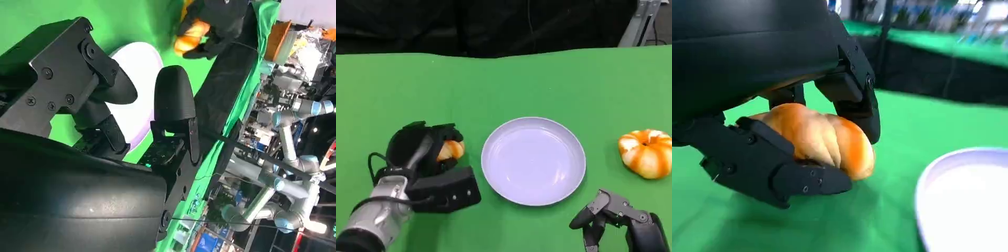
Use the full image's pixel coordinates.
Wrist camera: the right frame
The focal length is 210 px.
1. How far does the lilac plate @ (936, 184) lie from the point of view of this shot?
Approximately 7.0 inches
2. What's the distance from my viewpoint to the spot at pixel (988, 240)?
Approximately 5.6 inches
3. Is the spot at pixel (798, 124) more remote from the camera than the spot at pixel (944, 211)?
No
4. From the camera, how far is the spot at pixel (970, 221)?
Approximately 6.1 inches
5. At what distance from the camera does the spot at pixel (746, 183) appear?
Approximately 3.5 inches
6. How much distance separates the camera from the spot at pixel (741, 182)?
Approximately 3.4 inches
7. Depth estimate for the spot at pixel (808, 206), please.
Approximately 6.5 inches
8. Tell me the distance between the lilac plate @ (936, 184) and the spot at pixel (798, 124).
Approximately 5.1 inches
